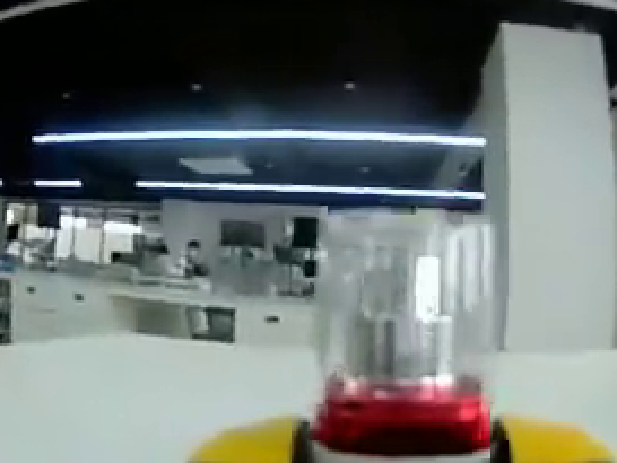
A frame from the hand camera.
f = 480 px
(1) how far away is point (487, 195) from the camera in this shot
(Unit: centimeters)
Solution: Depth: 304.3 centimeters.
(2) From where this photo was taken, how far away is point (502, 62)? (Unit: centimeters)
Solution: Looks like 265.3 centimeters.
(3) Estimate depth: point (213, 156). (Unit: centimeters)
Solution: Point (213, 156) sits about 493.8 centimeters away.
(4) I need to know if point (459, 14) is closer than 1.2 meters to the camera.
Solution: no
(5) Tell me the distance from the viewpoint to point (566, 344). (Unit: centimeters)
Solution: It's about 234.8 centimeters away.
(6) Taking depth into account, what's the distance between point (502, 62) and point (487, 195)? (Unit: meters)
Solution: ~0.914 meters
